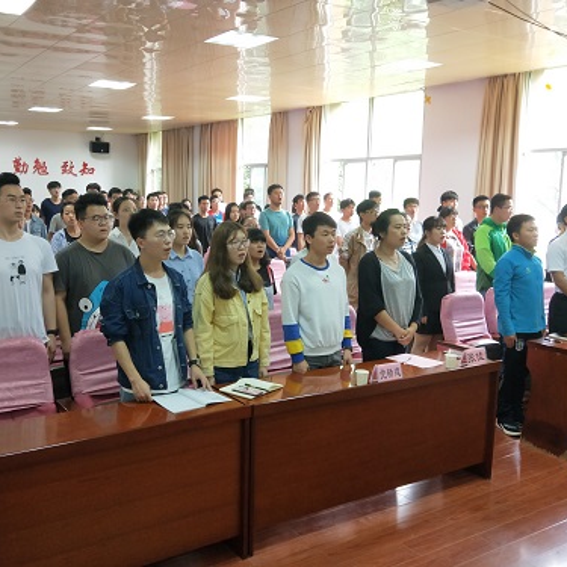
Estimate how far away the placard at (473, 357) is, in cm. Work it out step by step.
Edges: (461, 359), (486, 354)
Real span ~ 15.4 cm
Apparent span = sqrt((486 - 461)**2 + (359 - 354)**2) = 25 px
Focal length ~ 550 px
Depth = focal length * real span / apparent span = 550 * 15.4 / 25 = 338.8 cm
